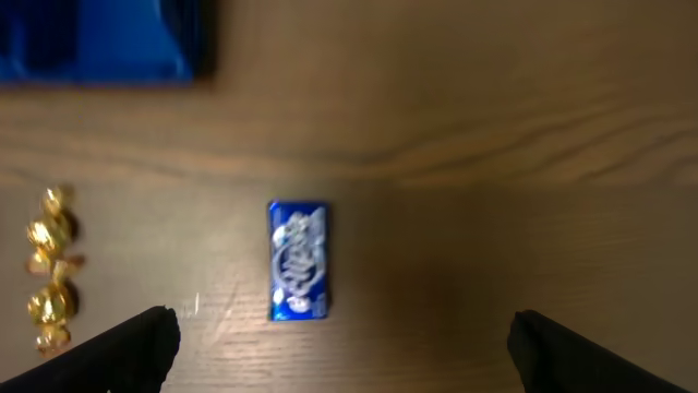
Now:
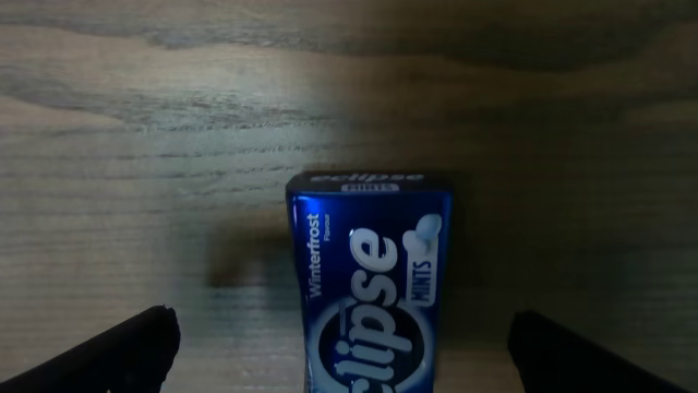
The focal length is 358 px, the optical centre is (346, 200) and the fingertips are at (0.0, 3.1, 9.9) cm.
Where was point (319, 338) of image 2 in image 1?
[276, 260]
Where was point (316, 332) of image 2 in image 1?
[276, 257]
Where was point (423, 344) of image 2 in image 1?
[320, 262]
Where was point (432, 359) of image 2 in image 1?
[325, 271]
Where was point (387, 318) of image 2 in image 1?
[303, 250]
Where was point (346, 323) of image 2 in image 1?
[287, 254]
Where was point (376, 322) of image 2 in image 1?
[299, 253]
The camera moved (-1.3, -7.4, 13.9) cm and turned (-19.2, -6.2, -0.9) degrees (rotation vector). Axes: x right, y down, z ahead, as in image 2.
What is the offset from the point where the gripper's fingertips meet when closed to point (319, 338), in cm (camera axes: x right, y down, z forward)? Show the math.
In image 1: (276, 260)
Lens distortion: small
Without the rotation = (276, 260) rotated by (19.2, 6.2, 0.9) degrees = (316, 138)
Shift in y = 138 - 338 = -200 px
Pixels from centre = 138 - 200 = -62 px
Depth = (focal length * move down - pixels from centre * move ahead) / shift = (358 * (-7.4) - (-62) * 13.9) / (-200) = (-2649.2 - (-861.8)) / (-200) = -1787.4 / (-200) = 8.9 cm
Right of the camera = (x - centre x) * depth / focal length = (319 - 346) * 8.9 / 358 = -0.7 cm
Down from the camera = (y - centre y) * depth / focal length = (338 - 200) * 8.9 / 358 = 3.4 cm
From the fingertips = (right, down, depth) - fingertips = (-0.7, 3.4, 8.9) - (0.0, 3.1, 9.9) = (-0.7, 0.3, -1.0) cm
Would the fingertips close on that exact spot? yes
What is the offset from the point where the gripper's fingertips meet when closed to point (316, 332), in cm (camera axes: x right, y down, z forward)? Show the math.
In image 1: (276, 257)
Lens distortion: small
Without the rotation = (276, 257) rotated by (19.2, 6.2, 0.9) degrees = (316, 135)
Shift in y = 135 - 332 = -197 px
Pixels from centre = 135 - 200 = -65 px
Depth = (focal length * move down - pixels from centre * move ahead) / shift = (358 * (-7.4) - (-65) * 13.9) / (-197) = (-2649.2 - (-903.5)) / (-197) = -1745.7 / (-197) = 8.9 cm
Right of the camera = (x - centre x) * depth / focal length = (316 - 346) * 8.9 / 358 = -0.7 cm
Down from the camera = (y - centre y) * depth / focal length = (332 - 200) * 8.9 / 358 = 3.3 cm
From the fingertips = (right, down, depth) - fingertips = (-0.7, 3.3, 8.9) - (0.0, 3.1, 9.9) = (-0.7, 0.2, -1.0) cm
Would the fingertips close on that exact spot? yes
